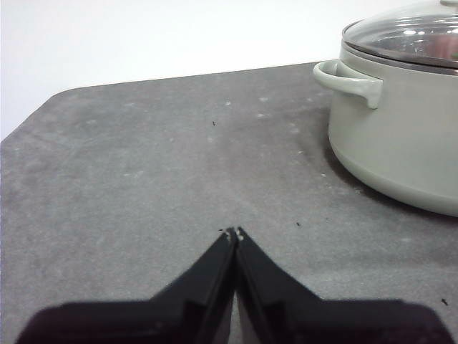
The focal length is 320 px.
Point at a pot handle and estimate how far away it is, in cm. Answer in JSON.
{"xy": [360, 84], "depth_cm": 26.6}
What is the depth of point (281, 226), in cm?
30.4
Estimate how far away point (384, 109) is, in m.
0.268
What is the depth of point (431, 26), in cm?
38.2
